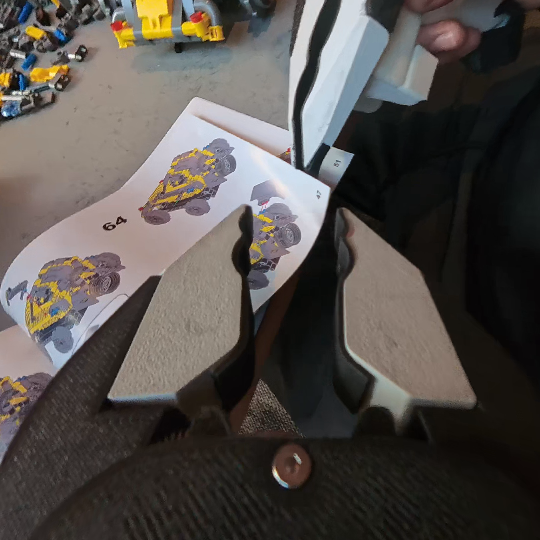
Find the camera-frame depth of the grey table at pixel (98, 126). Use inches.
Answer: 9.5 in
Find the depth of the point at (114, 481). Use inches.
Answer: 2.1 in
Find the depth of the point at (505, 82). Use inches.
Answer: 9.6 in
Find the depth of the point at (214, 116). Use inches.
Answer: 8.2 in
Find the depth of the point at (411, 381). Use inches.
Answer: 2.6 in
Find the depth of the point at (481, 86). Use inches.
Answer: 10.2 in
